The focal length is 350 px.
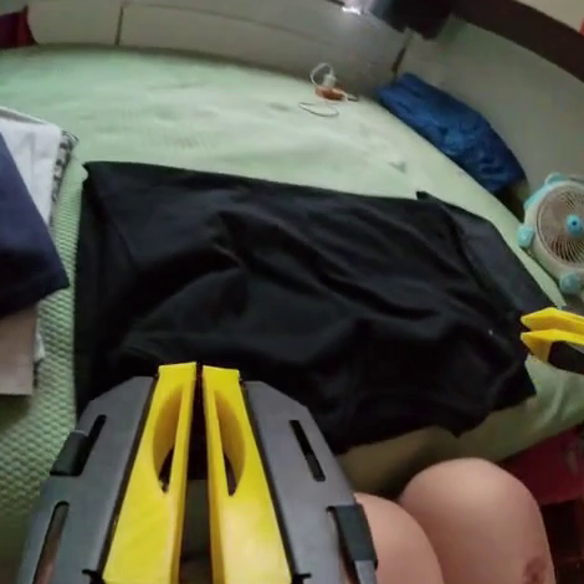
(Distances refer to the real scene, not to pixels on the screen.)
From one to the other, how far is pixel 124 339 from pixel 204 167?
1.235 ft

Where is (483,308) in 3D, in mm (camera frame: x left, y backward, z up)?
(-319, -551, -11)

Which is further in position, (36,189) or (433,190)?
(433,190)

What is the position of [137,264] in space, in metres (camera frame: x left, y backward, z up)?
(0.164, -0.357, 0.036)

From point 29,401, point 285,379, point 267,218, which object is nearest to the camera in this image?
point 29,401

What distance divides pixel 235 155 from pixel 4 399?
0.57 m

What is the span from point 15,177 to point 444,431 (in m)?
0.56

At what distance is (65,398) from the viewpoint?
0.25 m

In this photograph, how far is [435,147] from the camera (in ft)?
5.08

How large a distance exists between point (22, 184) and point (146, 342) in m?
0.21

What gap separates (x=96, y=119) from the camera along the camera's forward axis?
0.59 metres

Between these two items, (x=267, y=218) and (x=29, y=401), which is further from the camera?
(x=267, y=218)

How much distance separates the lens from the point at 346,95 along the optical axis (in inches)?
65.14

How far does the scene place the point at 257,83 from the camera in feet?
4.15

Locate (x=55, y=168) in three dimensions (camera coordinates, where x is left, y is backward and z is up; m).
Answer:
(0.290, -0.380, 0.182)

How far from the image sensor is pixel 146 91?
32.25 inches

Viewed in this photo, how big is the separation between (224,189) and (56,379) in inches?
14.96

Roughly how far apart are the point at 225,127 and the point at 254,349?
60.6 cm

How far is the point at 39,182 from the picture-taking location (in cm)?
34.3

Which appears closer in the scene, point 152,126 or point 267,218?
point 267,218

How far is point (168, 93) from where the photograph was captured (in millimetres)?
848

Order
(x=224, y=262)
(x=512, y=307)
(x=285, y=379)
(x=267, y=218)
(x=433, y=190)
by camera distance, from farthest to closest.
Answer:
(x=433, y=190) > (x=512, y=307) > (x=267, y=218) > (x=224, y=262) > (x=285, y=379)

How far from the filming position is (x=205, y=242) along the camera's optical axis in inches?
16.21
